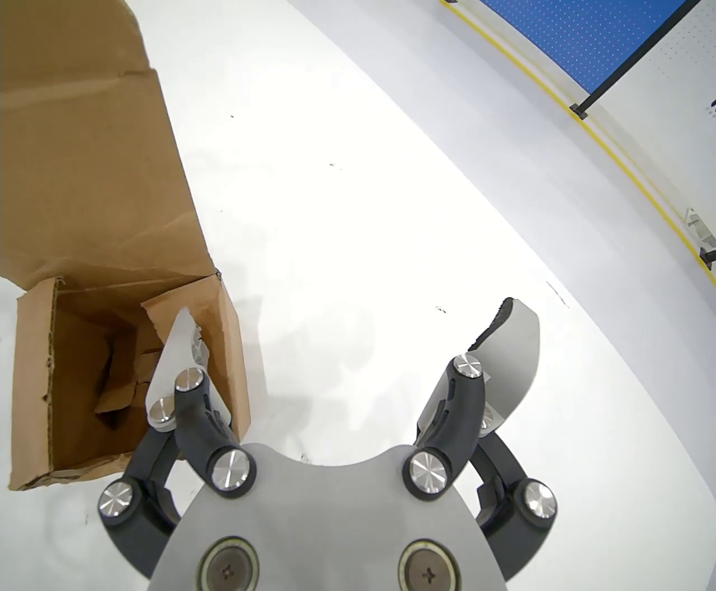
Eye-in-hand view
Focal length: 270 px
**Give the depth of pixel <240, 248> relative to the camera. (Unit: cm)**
22.2

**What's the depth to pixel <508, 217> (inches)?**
50.4

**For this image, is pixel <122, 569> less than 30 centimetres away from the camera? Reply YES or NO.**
YES.

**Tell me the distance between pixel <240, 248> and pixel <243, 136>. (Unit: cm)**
12.3

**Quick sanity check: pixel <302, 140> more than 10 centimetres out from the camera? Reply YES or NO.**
YES.

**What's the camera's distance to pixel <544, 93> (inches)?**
69.7

